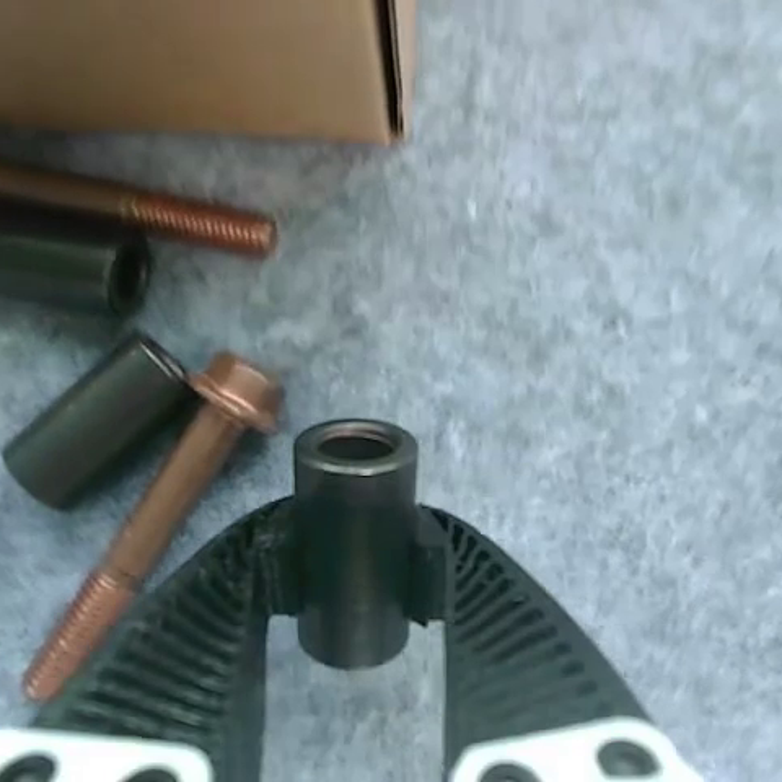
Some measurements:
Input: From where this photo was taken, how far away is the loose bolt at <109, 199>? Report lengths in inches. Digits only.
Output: 5.9
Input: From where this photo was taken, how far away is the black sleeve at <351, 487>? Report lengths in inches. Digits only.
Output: 4.1
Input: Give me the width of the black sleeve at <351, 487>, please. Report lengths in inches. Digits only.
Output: 0.7
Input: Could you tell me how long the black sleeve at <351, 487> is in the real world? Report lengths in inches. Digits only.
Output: 1.5
